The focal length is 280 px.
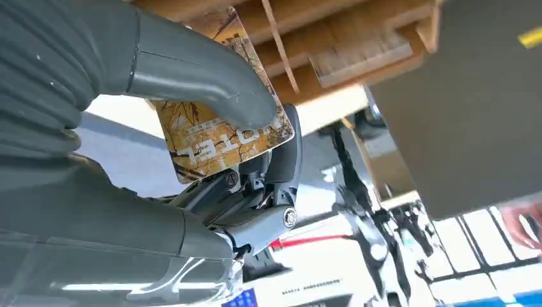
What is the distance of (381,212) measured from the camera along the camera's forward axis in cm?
189.7

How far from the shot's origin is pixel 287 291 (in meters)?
7.554

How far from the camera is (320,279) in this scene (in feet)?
23.694

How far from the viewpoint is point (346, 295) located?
6861mm

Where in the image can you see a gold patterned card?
(218, 128)

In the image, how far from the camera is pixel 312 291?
23.764 feet

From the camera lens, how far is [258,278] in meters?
1.256

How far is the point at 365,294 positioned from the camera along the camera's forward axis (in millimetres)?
6680
